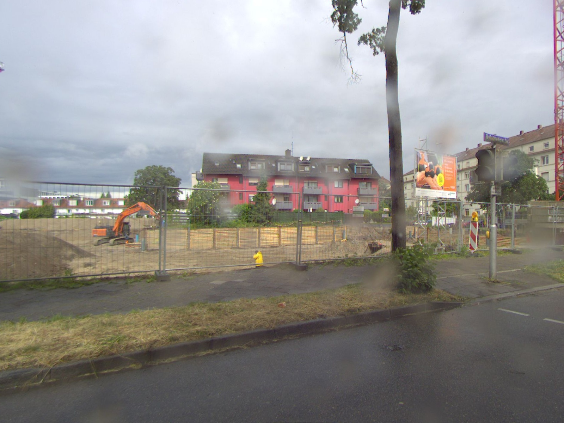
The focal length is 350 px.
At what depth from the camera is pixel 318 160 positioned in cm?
7000

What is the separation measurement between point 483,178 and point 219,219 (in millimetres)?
39994

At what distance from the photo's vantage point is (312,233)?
50.1m

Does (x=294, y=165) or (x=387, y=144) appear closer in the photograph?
(x=387, y=144)

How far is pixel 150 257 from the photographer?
31.3 m

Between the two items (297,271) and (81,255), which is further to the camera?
(81,255)

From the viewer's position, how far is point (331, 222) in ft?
170

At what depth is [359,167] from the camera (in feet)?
224

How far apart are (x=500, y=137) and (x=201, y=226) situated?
38402 millimetres

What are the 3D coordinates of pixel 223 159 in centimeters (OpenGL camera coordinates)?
(-1078, 928, -6493)

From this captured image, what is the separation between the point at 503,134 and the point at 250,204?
44.4 m

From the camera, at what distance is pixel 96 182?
7.22m

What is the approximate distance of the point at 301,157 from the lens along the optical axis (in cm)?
7045

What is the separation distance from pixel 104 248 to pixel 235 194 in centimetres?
2463

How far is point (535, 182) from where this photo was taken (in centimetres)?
4174

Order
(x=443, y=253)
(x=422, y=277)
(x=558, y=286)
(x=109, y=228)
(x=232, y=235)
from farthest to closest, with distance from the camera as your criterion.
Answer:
(x=109, y=228) → (x=232, y=235) → (x=443, y=253) → (x=558, y=286) → (x=422, y=277)

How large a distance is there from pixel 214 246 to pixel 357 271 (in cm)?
3604

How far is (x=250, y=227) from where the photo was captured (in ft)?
150

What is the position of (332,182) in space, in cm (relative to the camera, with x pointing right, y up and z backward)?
(977, 542, -6600)

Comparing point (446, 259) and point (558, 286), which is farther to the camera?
point (446, 259)

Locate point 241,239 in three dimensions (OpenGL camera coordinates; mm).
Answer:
(-5192, -3437, -45100)

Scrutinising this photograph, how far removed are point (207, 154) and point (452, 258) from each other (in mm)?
59317

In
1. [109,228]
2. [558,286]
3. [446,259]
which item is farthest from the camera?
[109,228]
